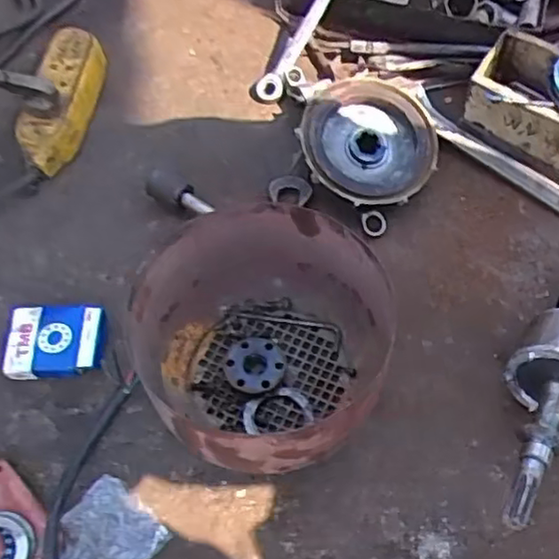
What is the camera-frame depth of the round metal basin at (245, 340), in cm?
57.6
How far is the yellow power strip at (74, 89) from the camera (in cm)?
72.1
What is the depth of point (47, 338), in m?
0.599
